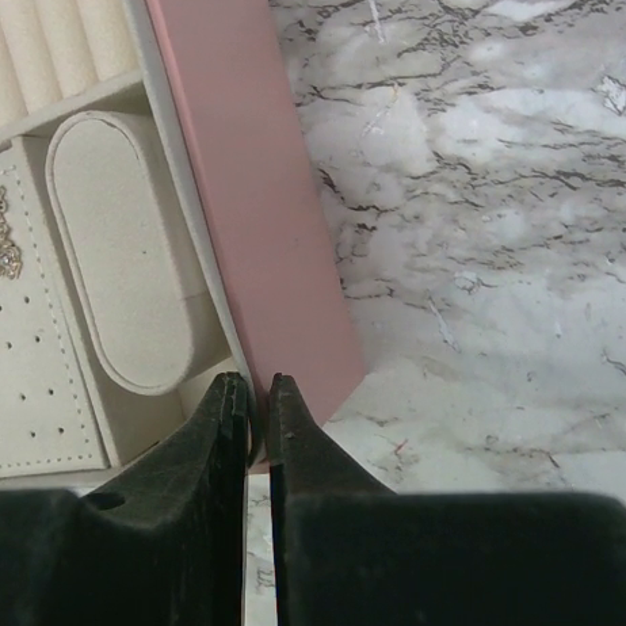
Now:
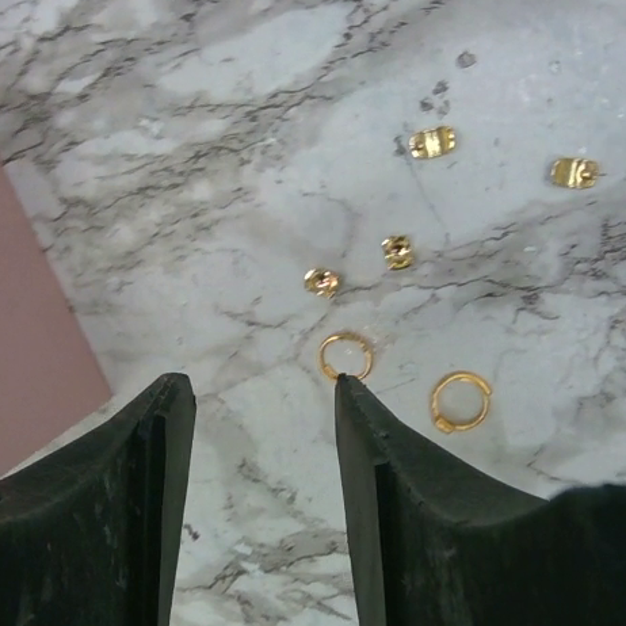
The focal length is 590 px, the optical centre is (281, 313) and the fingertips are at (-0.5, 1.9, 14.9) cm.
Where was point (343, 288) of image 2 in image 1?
out of view
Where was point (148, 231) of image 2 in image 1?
[548, 229]
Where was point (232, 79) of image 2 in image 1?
out of view
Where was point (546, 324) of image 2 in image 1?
out of view
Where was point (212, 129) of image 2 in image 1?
out of view
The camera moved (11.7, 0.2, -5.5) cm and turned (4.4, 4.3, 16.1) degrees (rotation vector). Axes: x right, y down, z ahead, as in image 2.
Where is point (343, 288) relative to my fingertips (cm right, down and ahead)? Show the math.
In image 1: out of view, so can't triangulate
Estimated depth ≈ 23.0 cm
Right of the camera = (x − centre x) × depth ÷ focal length = (343 − 281) × 23.0 ÷ 590 = 2.4 cm
Down from the camera = (y − centre y) × depth ÷ focal length = (288 − 313) × 23.0 ÷ 590 = -1.0 cm
From the fingertips = (right, down, depth) − fingertips = (2.4, -1.0, 23.0) − (-0.5, 1.9, 14.9) = (2.9, -2.9, 8.1) cm
If I closed now, would that point be between the fingertips? no
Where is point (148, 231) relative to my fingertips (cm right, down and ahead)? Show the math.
In image 1: (548, 229)
Lens distortion: small
Without the rotation = (548, 229) rotated by (-4.4, -4.3, -16.1) degrees = (468, 214)
Parallax in x = 468 − 148 = 320 px
Pixels from centre = 468 − 281 = 187 px
Depth = (focal length × move right − pixels from centre × move ahead) ÷ parallax = (590 × 11.7 − 187 × (-5.5)) ÷ 320 = (6903 − (-1028.5)) ÷ 320 = 7931.5 ÷ 320 = 24.8 cm
Right of the camera = (x − centre x) × depth ÷ focal length = (148 − 281) × 24.8 ÷ 590 = -5.6 cm
Down from the camera = (y − centre y) × depth ÷ focal length = (231 − 313) × 24.8 ÷ 590 = -3.4 cm
From the fingertips = (right, down, depth) − fingertips = (-5.6, -3.4, 24.8) − (-0.5, 1.9, 14.9) = (-5.1, -5.3, 9.9) cm
If I closed now, would that point be between the fingertips? no
